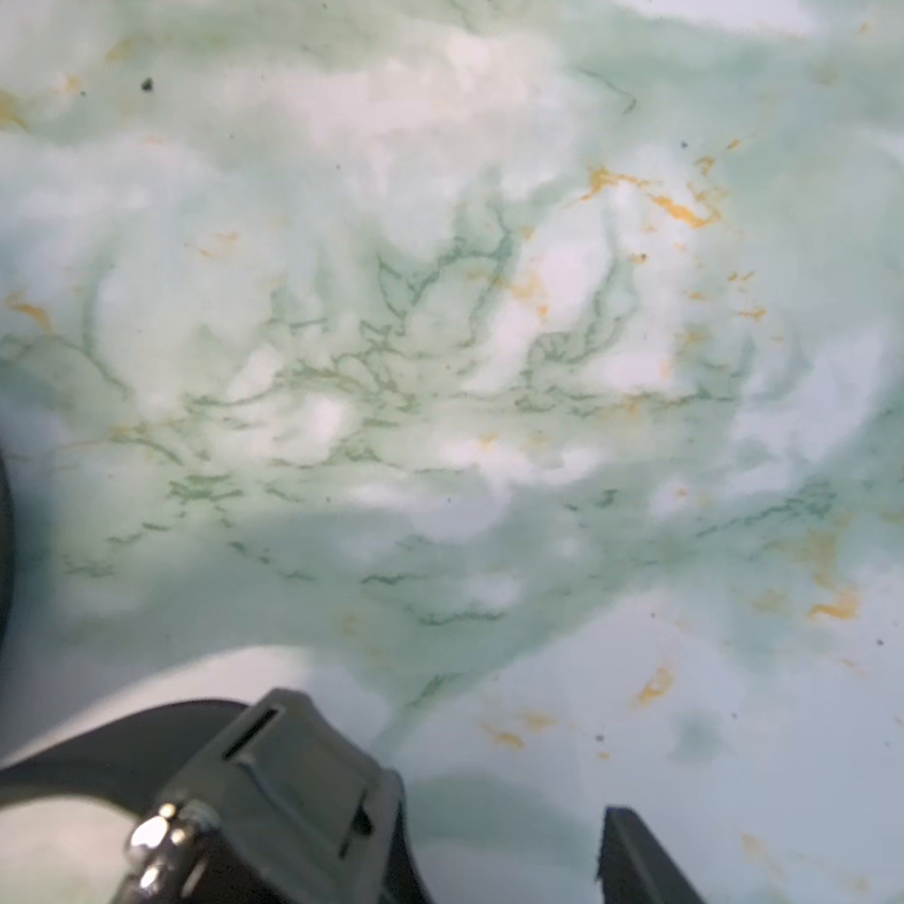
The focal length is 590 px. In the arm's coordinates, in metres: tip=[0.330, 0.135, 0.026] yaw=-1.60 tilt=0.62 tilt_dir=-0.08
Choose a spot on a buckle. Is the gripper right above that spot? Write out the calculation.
Buckle: pixel (275, 798)
Spot straight below the gripper: (430, 814)
Error right in the picture ≈ -0.019 m
Error up in the picture ≈ 0.014 m
Picture right, in the arm's axes = (cos(yaw), sin(yaw)) = (cos(-1.60), sin(-1.60)) = (-0.029, -1.000)
Picture up, in the arm's axes = (-sin(yaw), cos(yaw)) = (1.000, -0.029)
Move = error right × picture right + error up × picture up = -0.019 × (-0.029, -1.000) + 0.014 × (1.000, -0.029) = (0.015, 0.019) m
Target = tip + move = (0.330, 0.135) + (0.015, 0.019) = (0.345, 0.154) m
Length of the move = √(0.015² + 0.019²) = 0.024 m
Lined up (within 0.02 m)? 0.024 ≥ 0.02, so no
